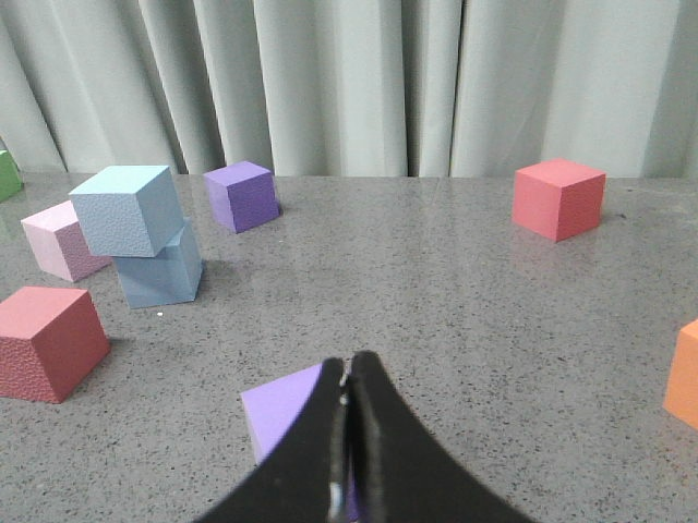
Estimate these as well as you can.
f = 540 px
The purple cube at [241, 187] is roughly 8 centimetres across.
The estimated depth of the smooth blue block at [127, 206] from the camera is 43 centimetres.
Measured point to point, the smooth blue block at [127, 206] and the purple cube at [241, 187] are 18 centimetres apart.
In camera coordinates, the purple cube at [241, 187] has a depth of 61 centimetres.
